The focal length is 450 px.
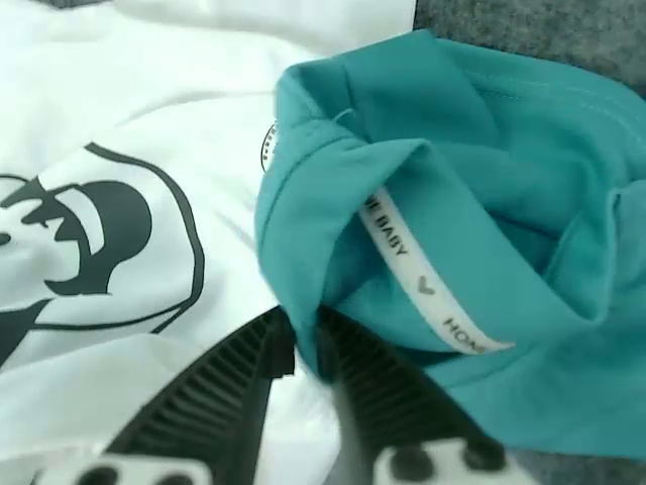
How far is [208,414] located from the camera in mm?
89

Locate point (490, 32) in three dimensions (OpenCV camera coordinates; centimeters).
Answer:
(6.9, -8.6, 18.6)

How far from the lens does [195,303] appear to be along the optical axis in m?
0.190

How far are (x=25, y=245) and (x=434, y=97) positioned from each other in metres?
0.177

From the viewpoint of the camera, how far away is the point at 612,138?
16.2 centimetres

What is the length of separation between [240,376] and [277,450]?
0.325 ft

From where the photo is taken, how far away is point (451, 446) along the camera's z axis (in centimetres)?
7.7

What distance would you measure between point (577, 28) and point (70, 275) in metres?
0.233

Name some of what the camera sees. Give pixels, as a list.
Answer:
- teal shirt [486, 202]

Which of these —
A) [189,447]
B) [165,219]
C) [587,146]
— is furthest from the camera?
[165,219]

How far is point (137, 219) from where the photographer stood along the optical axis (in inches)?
7.62

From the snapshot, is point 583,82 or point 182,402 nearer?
point 182,402

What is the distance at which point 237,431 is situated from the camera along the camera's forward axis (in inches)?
3.38

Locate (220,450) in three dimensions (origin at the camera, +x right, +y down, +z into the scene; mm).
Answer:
(-18, 37, 81)

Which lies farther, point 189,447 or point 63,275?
point 63,275

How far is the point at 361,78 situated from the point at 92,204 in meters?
0.124

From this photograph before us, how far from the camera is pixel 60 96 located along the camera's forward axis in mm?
204

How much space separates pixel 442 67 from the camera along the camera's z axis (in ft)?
0.528
